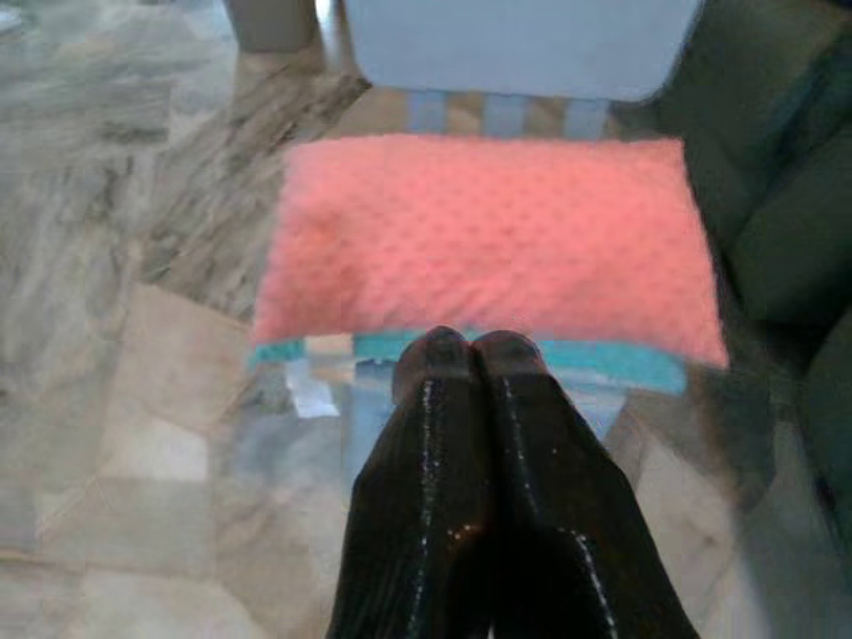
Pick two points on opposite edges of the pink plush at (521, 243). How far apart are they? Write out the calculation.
True size ≈ 40.8 cm
Endpoints: (275, 232), (707, 253)
Size in the image = √((707 - 275)² + (253 - 232)²) = 433 px
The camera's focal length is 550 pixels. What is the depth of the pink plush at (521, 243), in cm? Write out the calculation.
Depth = focal length · true size / size in the image = 550 · 40.8 / 433 = 51.8 cm
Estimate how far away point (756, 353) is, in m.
0.94
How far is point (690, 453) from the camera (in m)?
0.83
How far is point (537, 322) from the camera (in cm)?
48.4
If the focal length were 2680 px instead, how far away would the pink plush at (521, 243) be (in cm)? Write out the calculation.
Depth = focal length · true size / size in the image = 2680 · 40.8 / 433 = 252.5 cm
